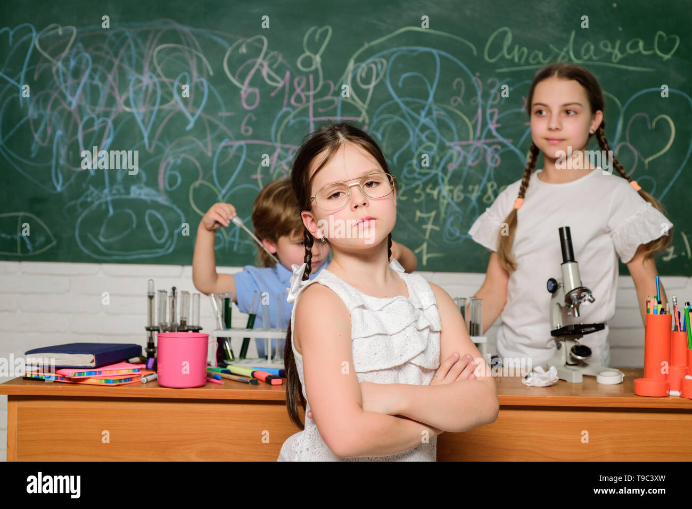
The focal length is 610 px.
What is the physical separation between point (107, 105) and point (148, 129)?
225 millimetres

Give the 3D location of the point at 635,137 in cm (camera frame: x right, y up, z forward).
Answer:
(137, 55, 287)

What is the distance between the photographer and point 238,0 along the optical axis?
2.87m

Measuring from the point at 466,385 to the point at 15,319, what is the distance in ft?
8.28

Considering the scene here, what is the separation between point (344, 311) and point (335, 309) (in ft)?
0.07

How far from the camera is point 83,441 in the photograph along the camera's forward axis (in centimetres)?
141

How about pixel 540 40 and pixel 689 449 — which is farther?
pixel 540 40

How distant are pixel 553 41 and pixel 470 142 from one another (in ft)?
2.03

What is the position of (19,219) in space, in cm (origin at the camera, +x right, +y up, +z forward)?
(-156, 16, 289)

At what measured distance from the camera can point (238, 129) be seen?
2.86m

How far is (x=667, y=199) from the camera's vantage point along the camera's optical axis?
9.39ft

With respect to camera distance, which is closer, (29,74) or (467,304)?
(467,304)

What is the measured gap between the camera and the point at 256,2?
2867mm

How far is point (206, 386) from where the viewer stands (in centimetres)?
142

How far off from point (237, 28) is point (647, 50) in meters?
1.94

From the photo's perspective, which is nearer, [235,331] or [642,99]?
[235,331]

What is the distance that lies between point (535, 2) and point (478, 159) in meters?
0.79

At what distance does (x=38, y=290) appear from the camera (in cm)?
287

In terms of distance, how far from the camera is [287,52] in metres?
2.86

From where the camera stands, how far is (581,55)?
287 centimetres
